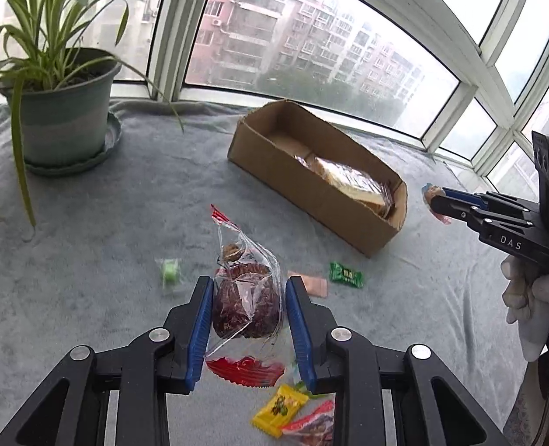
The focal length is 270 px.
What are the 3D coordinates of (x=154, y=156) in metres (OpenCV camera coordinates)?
(-0.154, -0.085, 0.315)

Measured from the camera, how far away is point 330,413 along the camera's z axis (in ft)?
0.606

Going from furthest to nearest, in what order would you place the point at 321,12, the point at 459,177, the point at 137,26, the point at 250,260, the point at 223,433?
the point at 459,177, the point at 321,12, the point at 137,26, the point at 223,433, the point at 250,260

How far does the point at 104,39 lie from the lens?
29.1 cm

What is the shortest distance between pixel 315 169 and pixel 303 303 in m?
0.320

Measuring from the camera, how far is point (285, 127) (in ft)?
1.539

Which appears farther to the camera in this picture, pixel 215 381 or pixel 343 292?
pixel 343 292

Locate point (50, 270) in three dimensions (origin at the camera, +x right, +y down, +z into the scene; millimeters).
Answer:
(-198, 45, 176)

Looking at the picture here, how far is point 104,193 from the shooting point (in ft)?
0.822

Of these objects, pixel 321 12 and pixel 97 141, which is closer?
pixel 97 141

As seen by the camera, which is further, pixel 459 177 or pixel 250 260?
pixel 459 177

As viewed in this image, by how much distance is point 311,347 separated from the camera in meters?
0.076

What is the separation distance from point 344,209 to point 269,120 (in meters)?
0.208

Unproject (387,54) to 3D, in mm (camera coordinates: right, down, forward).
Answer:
(285, -403, 517)

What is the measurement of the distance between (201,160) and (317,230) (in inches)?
7.06

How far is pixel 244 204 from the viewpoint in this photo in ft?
1.064

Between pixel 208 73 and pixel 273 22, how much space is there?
0.156m

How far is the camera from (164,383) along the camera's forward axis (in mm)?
62

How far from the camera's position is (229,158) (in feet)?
1.201

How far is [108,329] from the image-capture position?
17.4cm

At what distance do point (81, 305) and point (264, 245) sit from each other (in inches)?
7.80

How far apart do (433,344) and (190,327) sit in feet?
1.180

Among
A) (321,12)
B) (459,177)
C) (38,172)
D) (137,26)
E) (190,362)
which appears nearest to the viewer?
(190,362)
